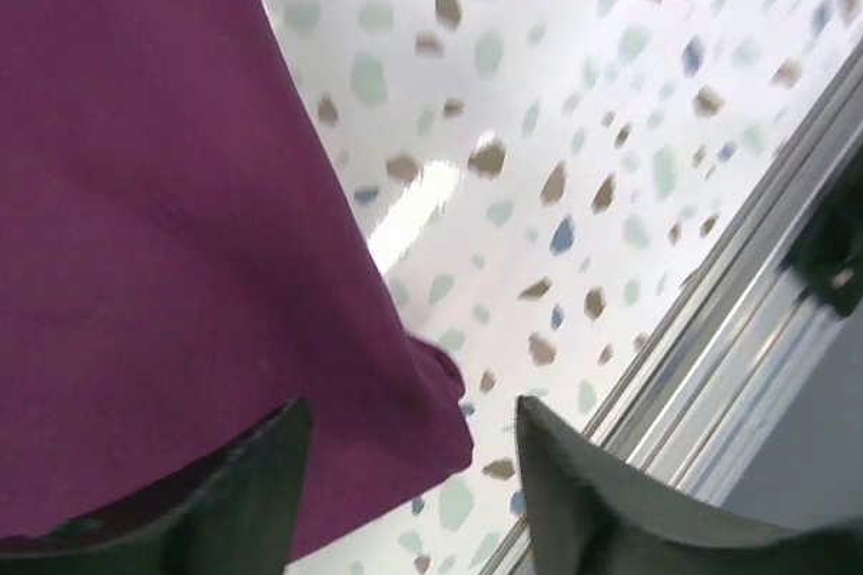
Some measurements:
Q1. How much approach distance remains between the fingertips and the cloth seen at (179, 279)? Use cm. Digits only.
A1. 6.5

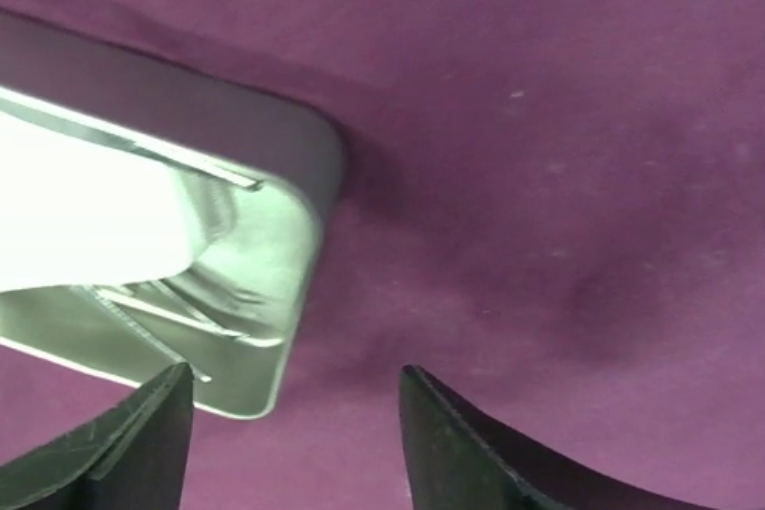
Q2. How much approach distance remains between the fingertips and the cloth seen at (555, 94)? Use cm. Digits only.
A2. 2.7

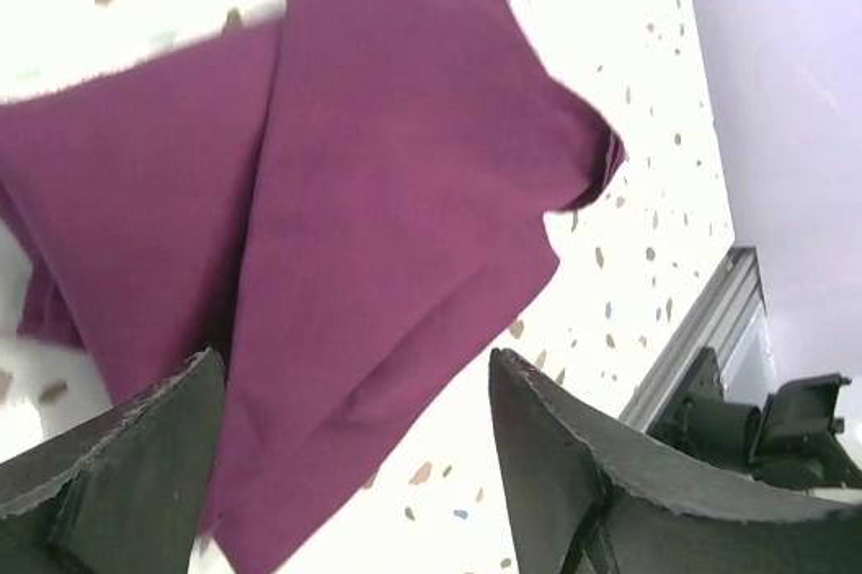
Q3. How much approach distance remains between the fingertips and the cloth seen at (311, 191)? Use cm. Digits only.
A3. 9.2

